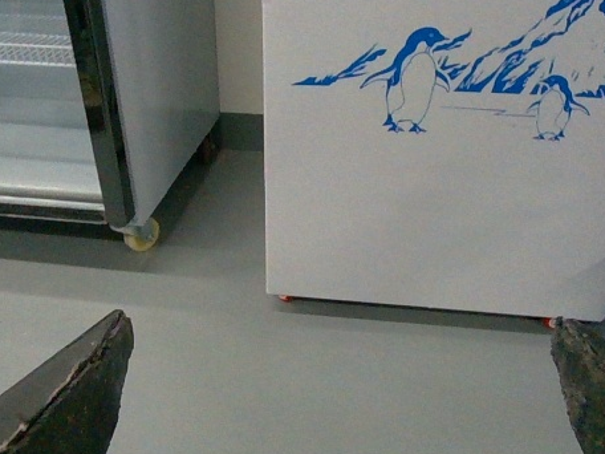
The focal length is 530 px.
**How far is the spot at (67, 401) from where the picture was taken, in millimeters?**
76 millimeters

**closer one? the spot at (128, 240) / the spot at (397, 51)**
the spot at (397, 51)

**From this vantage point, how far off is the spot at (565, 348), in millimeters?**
97 millimeters

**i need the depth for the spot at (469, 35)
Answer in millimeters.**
586 millimeters

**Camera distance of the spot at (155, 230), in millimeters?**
997 millimeters

